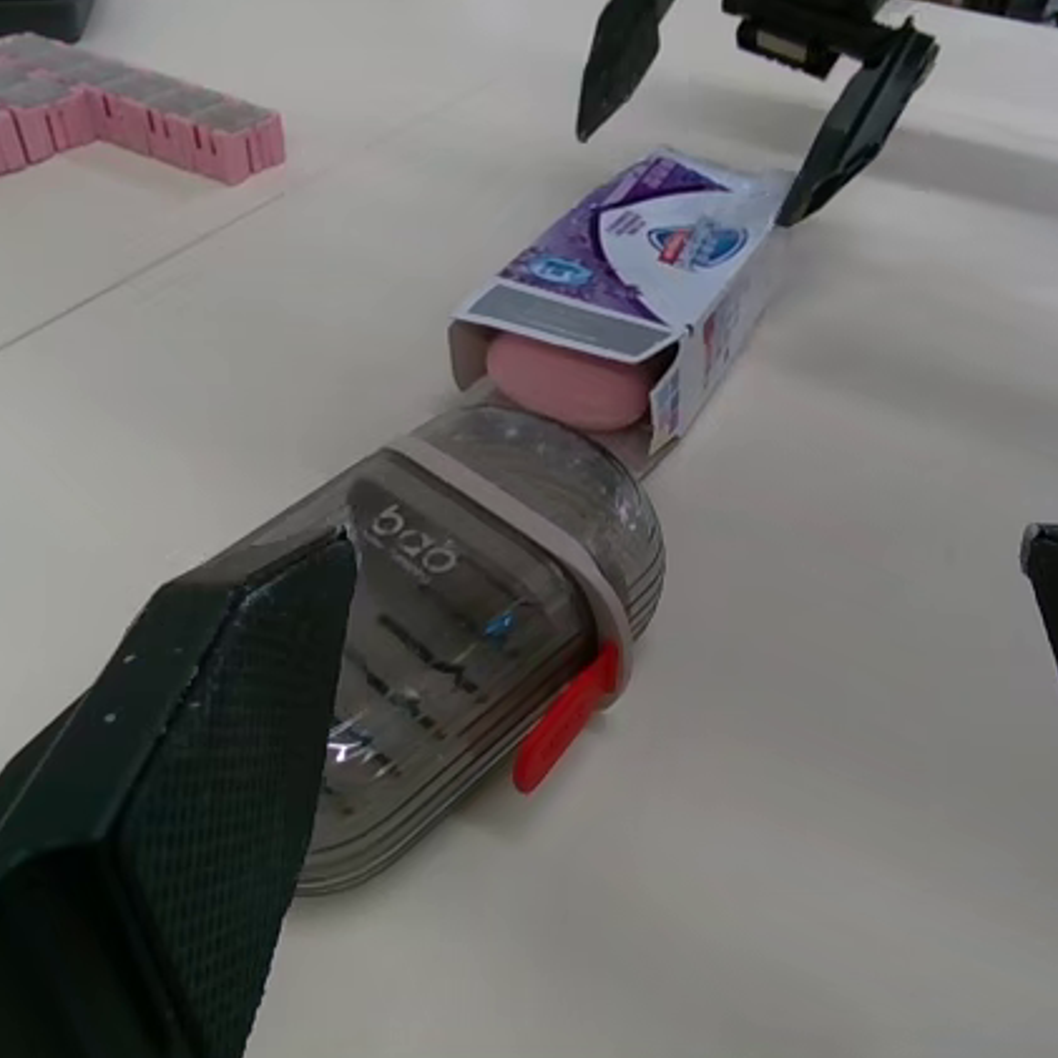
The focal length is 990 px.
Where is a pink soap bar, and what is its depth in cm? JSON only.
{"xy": [594, 393], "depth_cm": 26.8}
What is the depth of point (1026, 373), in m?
0.333
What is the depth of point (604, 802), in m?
0.204
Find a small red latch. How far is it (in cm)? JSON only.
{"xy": [584, 694], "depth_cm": 19.6}
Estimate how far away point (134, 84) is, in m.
0.418
